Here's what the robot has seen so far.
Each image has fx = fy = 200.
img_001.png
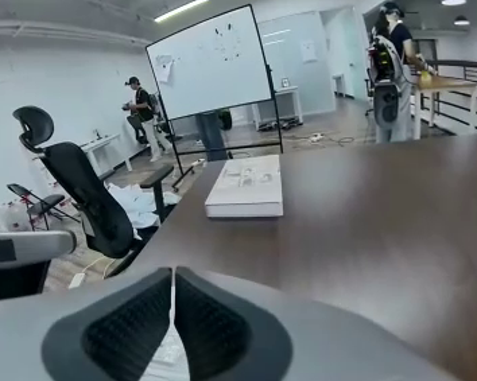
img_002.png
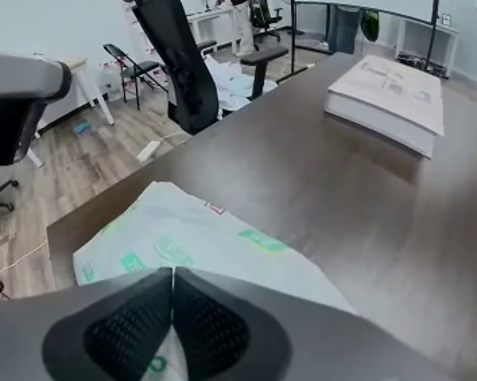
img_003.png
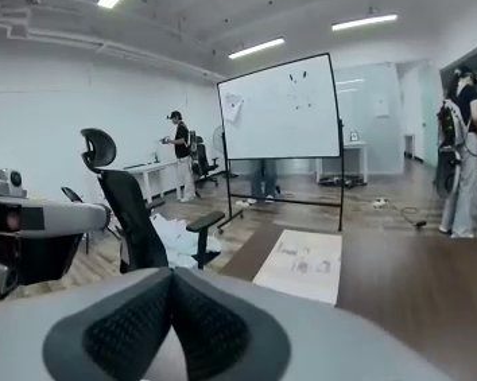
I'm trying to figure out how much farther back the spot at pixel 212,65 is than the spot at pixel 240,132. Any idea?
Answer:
roughly 2.44 metres
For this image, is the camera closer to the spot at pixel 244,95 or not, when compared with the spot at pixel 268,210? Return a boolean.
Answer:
true
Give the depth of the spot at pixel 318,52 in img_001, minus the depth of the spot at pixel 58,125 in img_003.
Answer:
1.87 metres
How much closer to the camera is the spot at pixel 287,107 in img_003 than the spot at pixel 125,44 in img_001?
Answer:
1.74 metres
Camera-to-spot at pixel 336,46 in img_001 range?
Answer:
roughly 4.22 metres
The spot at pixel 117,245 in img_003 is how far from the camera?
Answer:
roughly 2.10 metres
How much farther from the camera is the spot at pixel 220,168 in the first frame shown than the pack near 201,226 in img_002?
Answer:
0.60 metres
